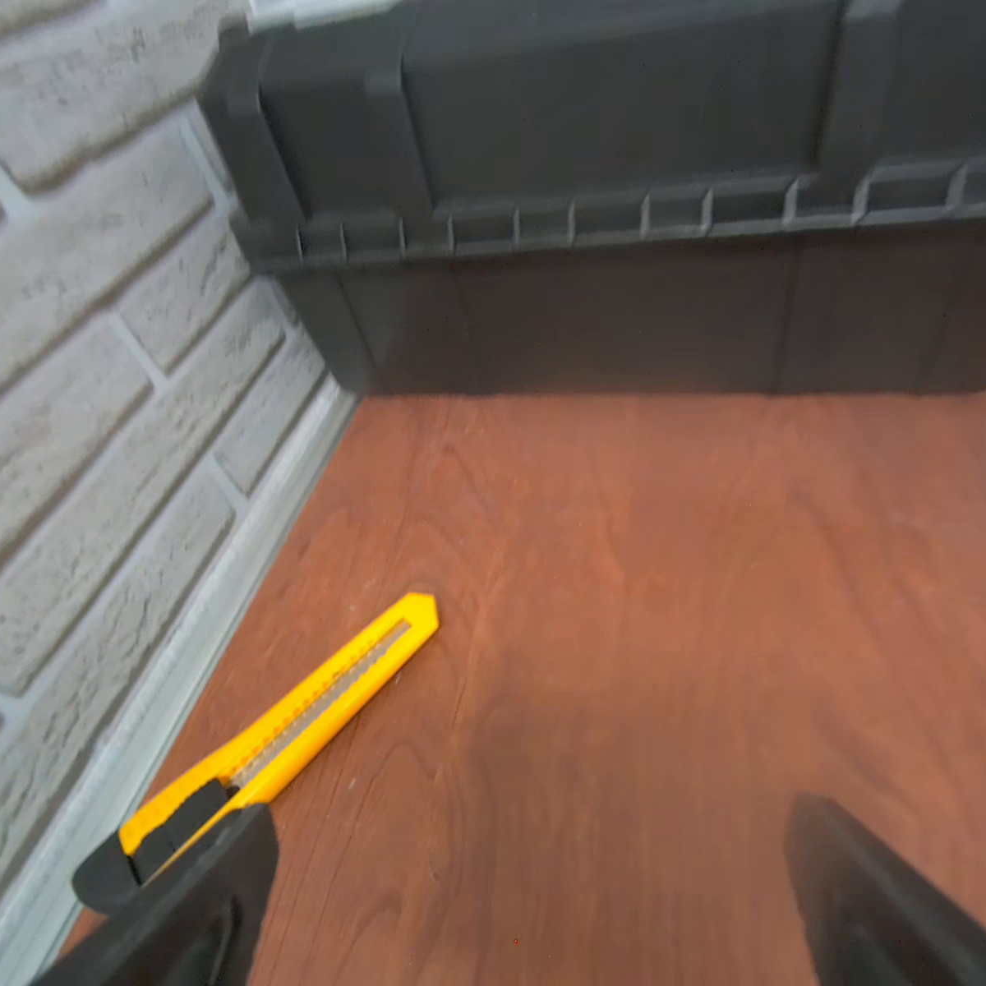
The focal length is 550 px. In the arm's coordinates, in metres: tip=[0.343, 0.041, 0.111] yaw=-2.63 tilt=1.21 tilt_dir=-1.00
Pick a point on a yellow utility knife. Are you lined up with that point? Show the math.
Yellow utility knife: at (243, 775)
Spot straight below the gripper: (597, 930)
Offset right in the image ≈ -0.143 m
Offset up in the image ≈ 0.052 m
Image right, in the arm's axes = (cos(yaw), sin(yaw)) = (cos(-2.63), sin(-2.63)) = (-0.872, -0.490)
Image up, in the arm's axes = (-sin(yaw), cos(yaw)) = (0.490, -0.872)
Move = offset right × image right + offset up × image up = -0.143 × (-0.872, -0.490) + 0.052 × (0.490, -0.872) = (0.150, 0.025) m
Goal = tip + move = (0.343, 0.041) + (0.150, 0.025) = (0.493, 0.066) m
Length of the move = √(0.150² + 0.025²) = 0.152 m
Lined up (within 0.02 m)? 0.152 ≥ 0.02, so no
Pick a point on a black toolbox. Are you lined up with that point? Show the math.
Black toolbox: at (769, 196)
Spot straight below the gripper: (597, 930)
Offset right in the image ≈ 0.100 m
Offset up in the image ≈ 0.220 m
Image right, in the arm's axes = (cos(yaw), sin(yaw)) = (cos(-2.63), sin(-2.63)) = (-0.872, -0.490)
Image up, in the arm's axes = (-sin(yaw), cos(yaw)) = (0.490, -0.872)
Move = offset right × image right + offset up × image up = 0.100 × (-0.872, -0.490) + 0.220 × (0.490, -0.872) = (0.021, -0.241) m
Goal = tip + move = (0.343, 0.041) + (0.021, -0.241) = (0.364, -0.200) m
Length of the move = √(0.021² + (-0.241)²) = 0.242 m
Lined up (within 0.02 m)? 0.242 ≥ 0.02, so no
